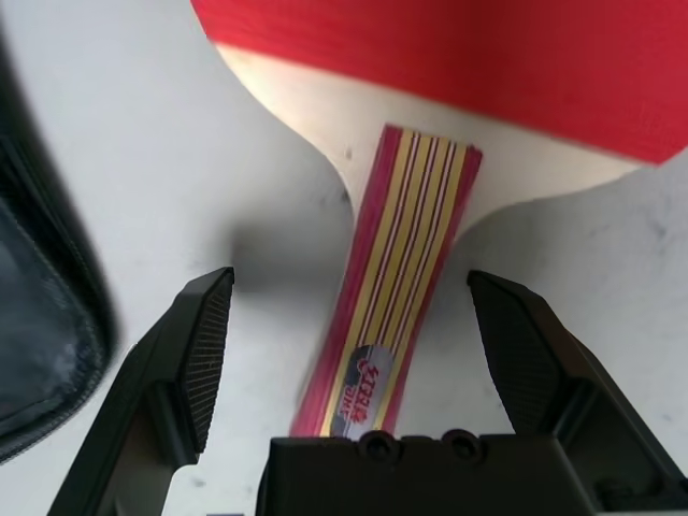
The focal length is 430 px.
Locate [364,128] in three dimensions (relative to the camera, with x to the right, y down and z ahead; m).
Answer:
(0.008, -0.039, 0.129)

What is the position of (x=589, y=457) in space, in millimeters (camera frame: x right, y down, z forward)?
(50, 40, 83)

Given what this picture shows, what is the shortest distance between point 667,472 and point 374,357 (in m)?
0.102

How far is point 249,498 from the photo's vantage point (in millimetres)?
190

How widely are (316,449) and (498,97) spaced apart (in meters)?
0.110

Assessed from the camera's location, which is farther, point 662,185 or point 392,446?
point 662,185

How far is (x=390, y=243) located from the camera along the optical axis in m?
0.144

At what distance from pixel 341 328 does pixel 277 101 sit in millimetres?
82

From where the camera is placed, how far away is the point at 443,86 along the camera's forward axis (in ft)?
0.402

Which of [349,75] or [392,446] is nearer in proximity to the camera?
[392,446]

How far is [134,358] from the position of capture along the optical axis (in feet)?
0.286

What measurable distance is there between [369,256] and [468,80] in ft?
0.206

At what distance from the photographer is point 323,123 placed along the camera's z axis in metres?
0.130

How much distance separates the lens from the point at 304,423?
0.573 feet

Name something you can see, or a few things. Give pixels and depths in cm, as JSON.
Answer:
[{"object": "little grey label", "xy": [364, 384], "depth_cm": 16.4}]

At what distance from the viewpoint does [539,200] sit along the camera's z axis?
0.472 ft

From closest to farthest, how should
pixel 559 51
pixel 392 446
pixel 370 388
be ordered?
pixel 392 446, pixel 559 51, pixel 370 388

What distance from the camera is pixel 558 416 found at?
0.290 feet
